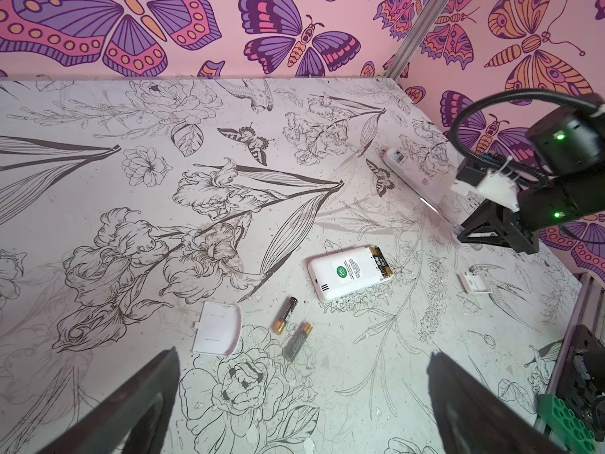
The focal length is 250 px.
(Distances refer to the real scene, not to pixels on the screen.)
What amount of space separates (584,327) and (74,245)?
0.829 metres

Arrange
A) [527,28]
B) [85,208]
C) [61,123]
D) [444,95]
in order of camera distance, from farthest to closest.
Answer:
[444,95] → [527,28] → [61,123] → [85,208]

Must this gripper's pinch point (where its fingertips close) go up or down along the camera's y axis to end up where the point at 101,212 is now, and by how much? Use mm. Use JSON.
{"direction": "up", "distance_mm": 65}

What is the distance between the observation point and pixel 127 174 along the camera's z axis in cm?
32.0

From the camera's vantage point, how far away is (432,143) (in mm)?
676

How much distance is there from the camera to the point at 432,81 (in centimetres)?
76.5

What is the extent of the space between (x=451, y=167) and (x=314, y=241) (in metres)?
0.482

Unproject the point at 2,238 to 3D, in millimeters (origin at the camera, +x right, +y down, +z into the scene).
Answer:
(-287, 11, 242)

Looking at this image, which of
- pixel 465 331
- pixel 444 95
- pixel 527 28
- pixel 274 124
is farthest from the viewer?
pixel 444 95

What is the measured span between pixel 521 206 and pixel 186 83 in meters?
0.560

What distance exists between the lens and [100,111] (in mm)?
351

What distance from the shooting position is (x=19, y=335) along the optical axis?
0.705ft

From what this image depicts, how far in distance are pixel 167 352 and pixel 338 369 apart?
0.819ft

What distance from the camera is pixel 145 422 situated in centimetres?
8.1

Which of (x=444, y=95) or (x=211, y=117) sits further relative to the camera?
(x=444, y=95)

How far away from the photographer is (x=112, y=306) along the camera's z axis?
0.249m

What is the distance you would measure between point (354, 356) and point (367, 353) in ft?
0.064

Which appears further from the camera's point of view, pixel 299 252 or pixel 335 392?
pixel 299 252

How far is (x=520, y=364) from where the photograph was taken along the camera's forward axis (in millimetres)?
405

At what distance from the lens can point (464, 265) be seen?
18.70 inches

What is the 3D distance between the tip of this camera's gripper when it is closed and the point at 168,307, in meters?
0.221

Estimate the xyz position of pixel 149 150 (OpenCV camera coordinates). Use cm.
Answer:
(-21.1, -9.8, 34.9)

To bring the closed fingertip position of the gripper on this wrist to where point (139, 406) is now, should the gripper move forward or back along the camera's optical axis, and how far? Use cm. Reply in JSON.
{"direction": "back", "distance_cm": 2.1}

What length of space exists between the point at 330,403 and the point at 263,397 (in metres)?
0.074

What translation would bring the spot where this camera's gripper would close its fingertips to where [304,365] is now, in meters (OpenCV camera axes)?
(0.003, 0.095, 0.192)

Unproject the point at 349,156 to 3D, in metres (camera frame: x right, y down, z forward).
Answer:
(0.093, -0.133, 0.511)

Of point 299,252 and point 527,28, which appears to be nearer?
point 299,252
